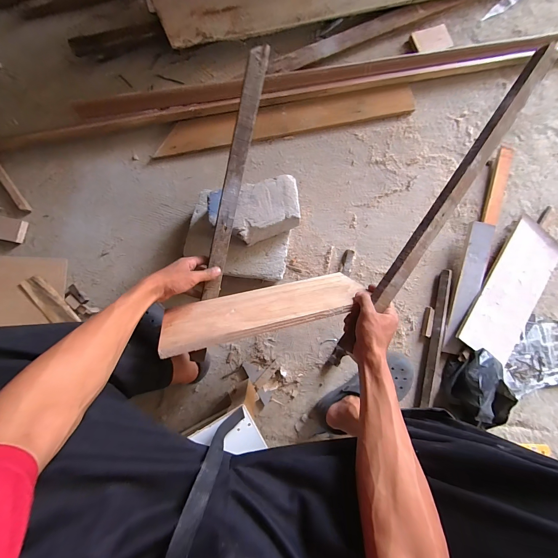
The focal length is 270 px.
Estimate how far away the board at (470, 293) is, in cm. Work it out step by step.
Endpoints: (485, 223), (450, 353)
True size ≈ 35.9 cm
Size in the image = √((485 − 450)² + (353 − 223)²) = 135 px
Distance from the camera = focal length × true size ÷ size in the image = 270 × 35.9 ÷ 135 = 71.8 cm
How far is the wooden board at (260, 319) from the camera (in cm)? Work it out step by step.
Endpoints: (159, 336), (362, 285)
True size ≈ 39.4 cm
Size in the image = √((362 − 159)² + (336 − 285)²) = 209 px
Distance from the camera = focal length × true size ÷ size in the image = 270 × 39.4 ÷ 209 = 50.9 cm
